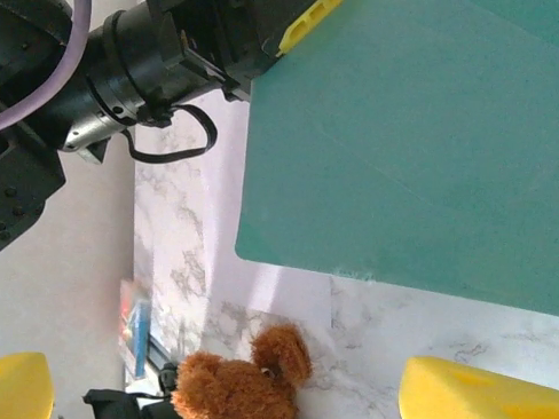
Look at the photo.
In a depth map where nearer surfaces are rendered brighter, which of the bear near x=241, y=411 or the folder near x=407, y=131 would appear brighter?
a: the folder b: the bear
a
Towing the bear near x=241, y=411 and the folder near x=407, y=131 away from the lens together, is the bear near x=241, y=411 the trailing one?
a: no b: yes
a
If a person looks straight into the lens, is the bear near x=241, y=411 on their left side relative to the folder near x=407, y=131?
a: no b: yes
a
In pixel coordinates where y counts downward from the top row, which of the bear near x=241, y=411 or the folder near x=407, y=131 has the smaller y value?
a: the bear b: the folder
b
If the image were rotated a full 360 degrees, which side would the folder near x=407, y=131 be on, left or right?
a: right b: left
a
